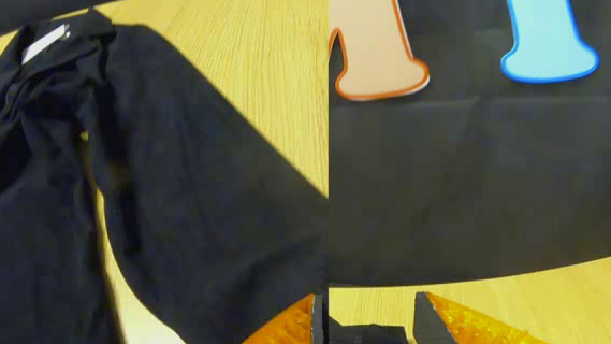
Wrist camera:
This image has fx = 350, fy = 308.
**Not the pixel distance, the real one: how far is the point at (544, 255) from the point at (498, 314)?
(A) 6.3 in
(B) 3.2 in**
(A) 6.3 in

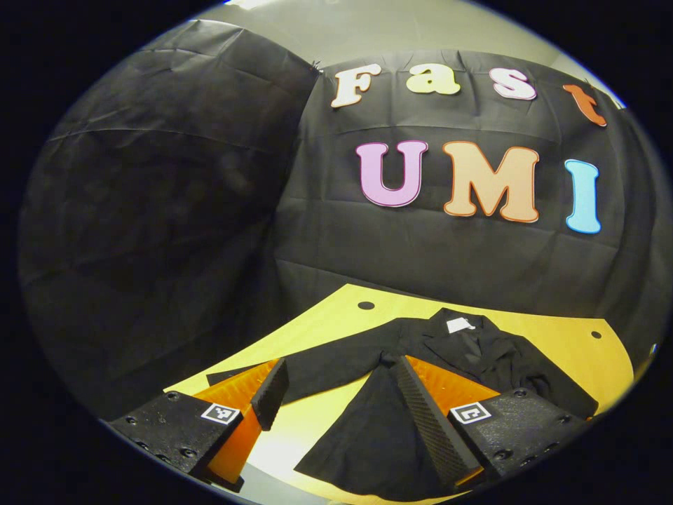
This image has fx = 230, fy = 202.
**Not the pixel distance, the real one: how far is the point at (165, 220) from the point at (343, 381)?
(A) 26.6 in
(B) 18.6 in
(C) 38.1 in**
(A) 26.6 in

